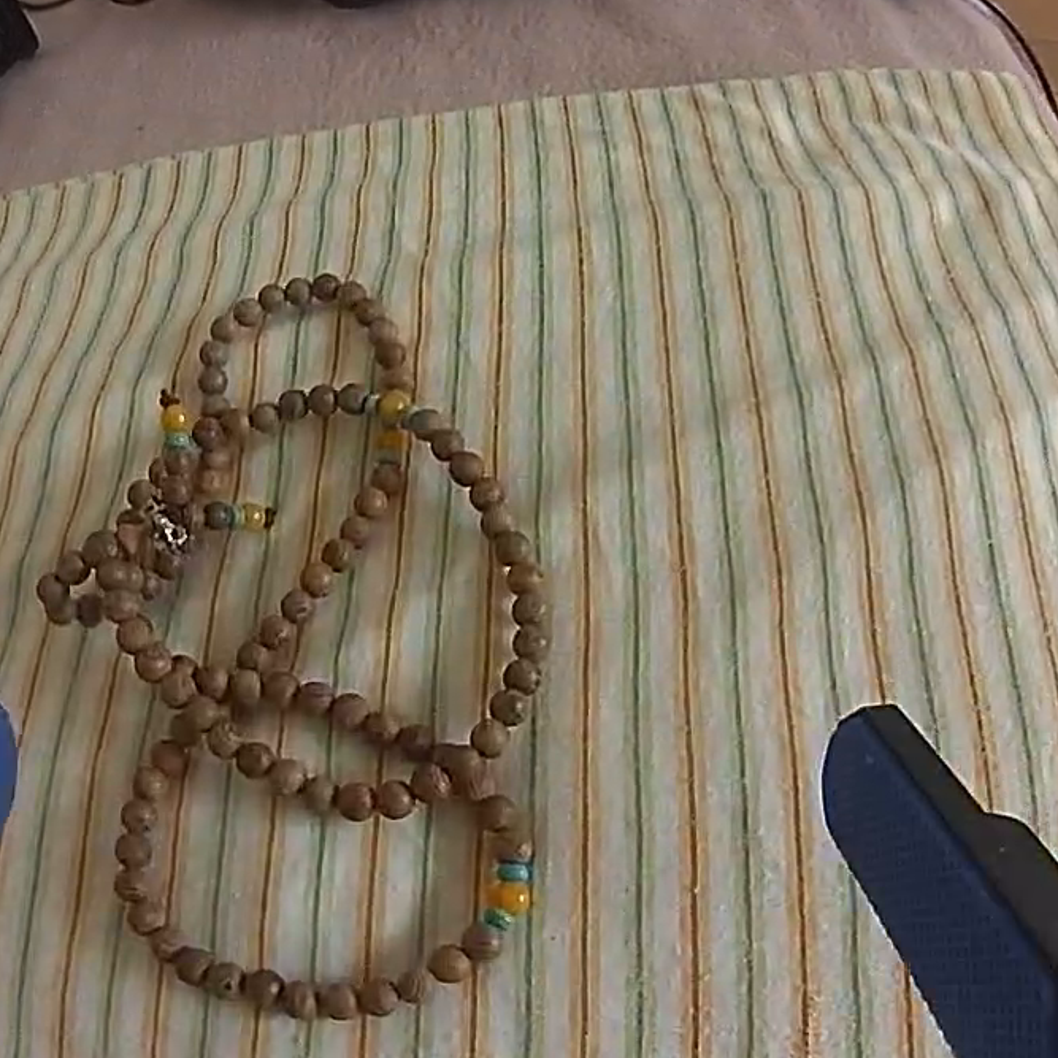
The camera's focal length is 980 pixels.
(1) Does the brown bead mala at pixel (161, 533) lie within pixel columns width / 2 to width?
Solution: No.
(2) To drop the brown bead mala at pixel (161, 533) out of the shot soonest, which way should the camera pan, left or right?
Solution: Right.
